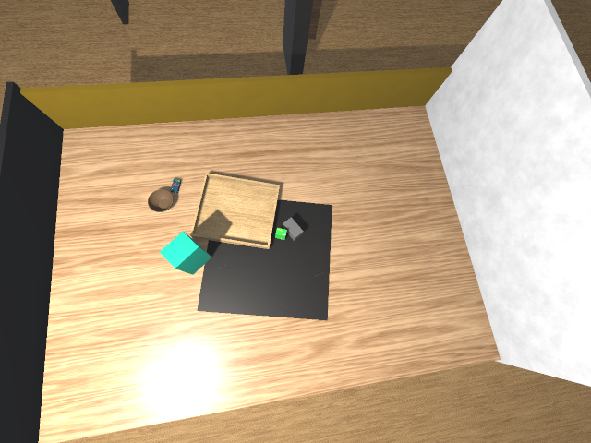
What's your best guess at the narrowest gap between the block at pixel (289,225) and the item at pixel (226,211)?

~4 centimetres

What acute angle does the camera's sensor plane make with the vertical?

~74°

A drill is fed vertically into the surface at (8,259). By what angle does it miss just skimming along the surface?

~0°

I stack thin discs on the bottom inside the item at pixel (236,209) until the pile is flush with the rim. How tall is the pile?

~3 centimetres

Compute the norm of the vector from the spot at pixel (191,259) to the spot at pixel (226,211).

~26 centimetres

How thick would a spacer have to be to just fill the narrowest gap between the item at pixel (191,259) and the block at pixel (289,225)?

~28 centimetres

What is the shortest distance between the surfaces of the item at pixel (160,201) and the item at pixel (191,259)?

~16 centimetres

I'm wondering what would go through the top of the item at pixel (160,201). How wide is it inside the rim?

~8 centimetres

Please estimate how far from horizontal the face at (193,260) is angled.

~90°

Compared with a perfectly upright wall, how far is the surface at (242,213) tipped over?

~90°

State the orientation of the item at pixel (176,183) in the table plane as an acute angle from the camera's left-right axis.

~82°

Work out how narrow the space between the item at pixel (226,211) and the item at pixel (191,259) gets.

~2 centimetres

